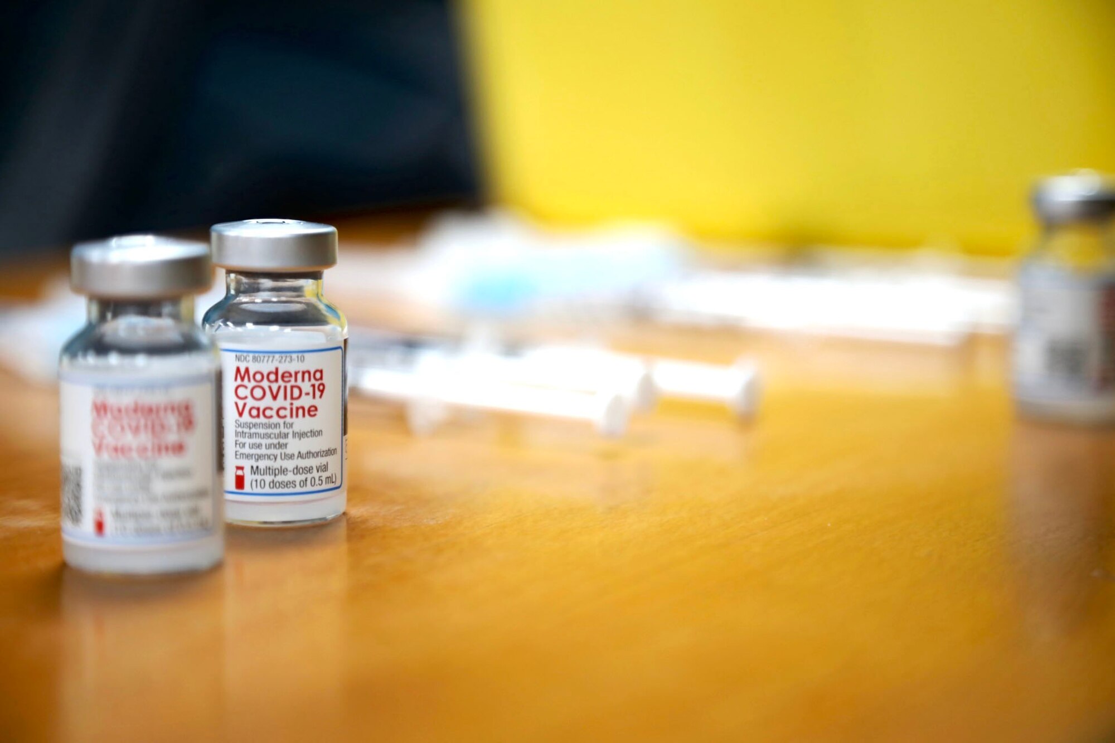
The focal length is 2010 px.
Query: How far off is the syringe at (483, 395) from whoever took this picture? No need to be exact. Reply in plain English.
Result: The syringe at (483, 395) lies at roughly 0.41m from the camera.
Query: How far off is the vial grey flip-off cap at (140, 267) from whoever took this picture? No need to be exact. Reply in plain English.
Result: The vial grey flip-off cap at (140, 267) lies at roughly 0.29m from the camera.
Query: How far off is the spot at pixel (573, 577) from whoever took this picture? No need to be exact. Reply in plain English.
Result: The spot at pixel (573, 577) lies at roughly 0.31m from the camera.
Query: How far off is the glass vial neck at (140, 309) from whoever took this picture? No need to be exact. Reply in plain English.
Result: The glass vial neck at (140, 309) lies at roughly 0.30m from the camera.
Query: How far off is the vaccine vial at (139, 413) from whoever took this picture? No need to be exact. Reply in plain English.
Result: The vaccine vial at (139, 413) lies at roughly 0.29m from the camera.
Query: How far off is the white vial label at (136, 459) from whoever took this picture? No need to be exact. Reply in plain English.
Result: The white vial label at (136, 459) lies at roughly 0.29m from the camera.
